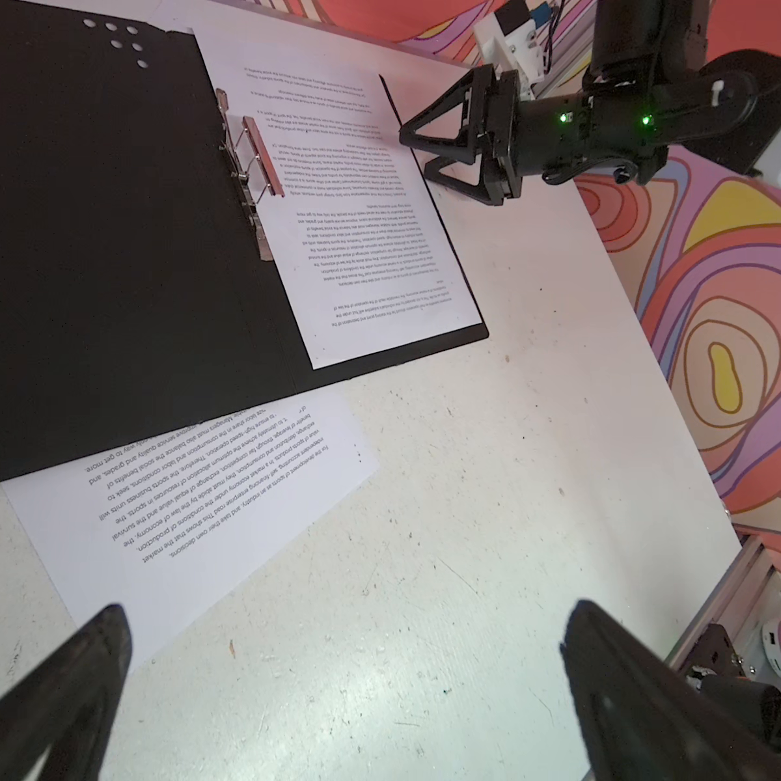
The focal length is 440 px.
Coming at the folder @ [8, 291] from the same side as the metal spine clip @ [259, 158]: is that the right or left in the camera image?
right
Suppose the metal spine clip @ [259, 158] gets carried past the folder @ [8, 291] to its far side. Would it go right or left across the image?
left
